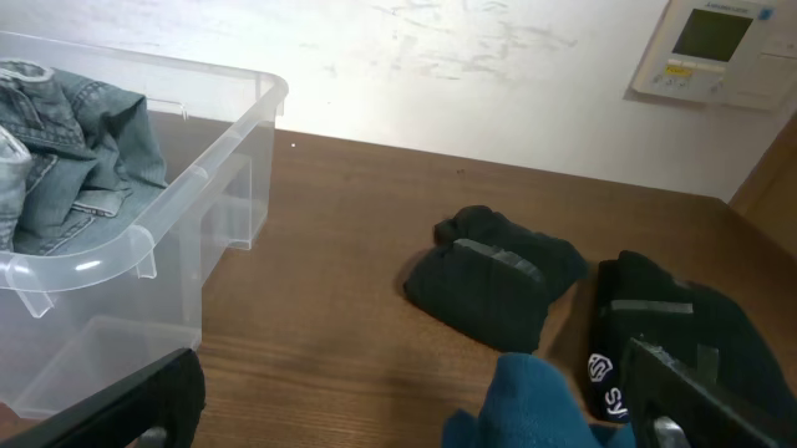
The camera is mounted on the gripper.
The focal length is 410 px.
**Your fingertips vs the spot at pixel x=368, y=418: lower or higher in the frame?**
The fingertips are higher in the frame.

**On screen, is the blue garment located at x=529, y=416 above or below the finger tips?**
In the photo, the blue garment located at x=529, y=416 is below the finger tips.

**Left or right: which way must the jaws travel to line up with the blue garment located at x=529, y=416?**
right

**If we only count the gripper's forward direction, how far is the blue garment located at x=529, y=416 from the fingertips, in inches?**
Looks like 1.5 in.

